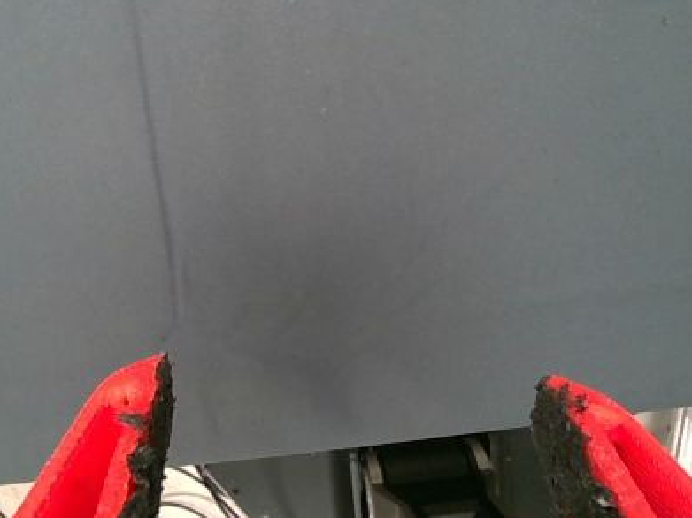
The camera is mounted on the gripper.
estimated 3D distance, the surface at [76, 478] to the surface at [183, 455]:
10.9 inches
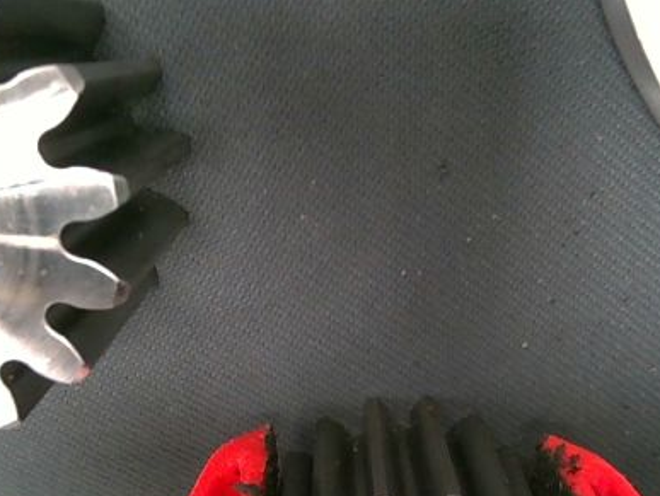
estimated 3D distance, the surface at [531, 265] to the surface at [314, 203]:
1.3 inches
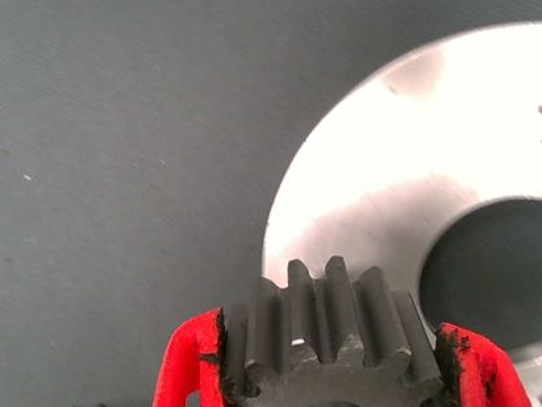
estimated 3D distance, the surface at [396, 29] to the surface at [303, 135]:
1.5 inches
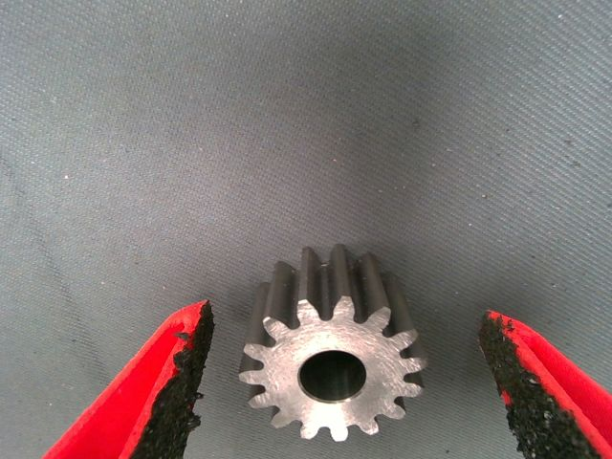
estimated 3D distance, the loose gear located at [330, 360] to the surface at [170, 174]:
2.4 inches
